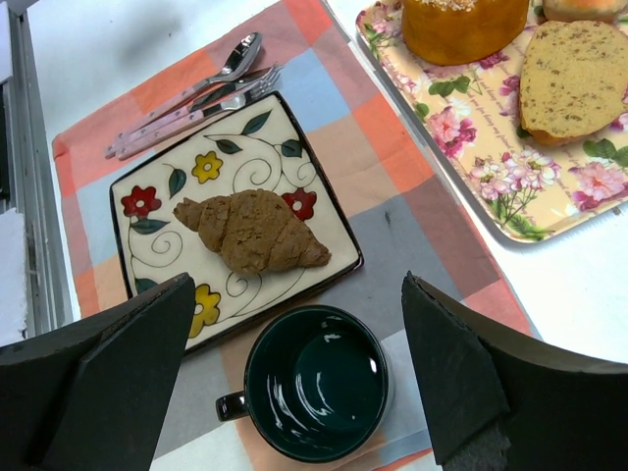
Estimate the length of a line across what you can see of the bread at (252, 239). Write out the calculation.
Real span ≈ 6.9 cm
Edge pixels: (246, 191), (257, 274)
Span in the image = √((257 − 246)² + (274 − 191)²) = 84 px
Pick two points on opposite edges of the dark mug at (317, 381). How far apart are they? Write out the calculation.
Real span ≈ 8.8 cm
Edge pixels: (274, 449), (358, 318)
Span in the image = √((358 − 274)² + (449 − 318)²) = 156 px
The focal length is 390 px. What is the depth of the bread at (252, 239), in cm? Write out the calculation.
Depth = focal length × real span / span in the image = 390 × 6.9 / 84 = 32.0 cm
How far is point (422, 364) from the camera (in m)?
0.124
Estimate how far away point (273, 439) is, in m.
0.218
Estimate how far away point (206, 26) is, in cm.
48.1
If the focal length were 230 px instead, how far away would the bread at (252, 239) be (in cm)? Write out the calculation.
Depth = focal length × real span / span in the image = 230 × 6.9 / 84 = 18.9 cm
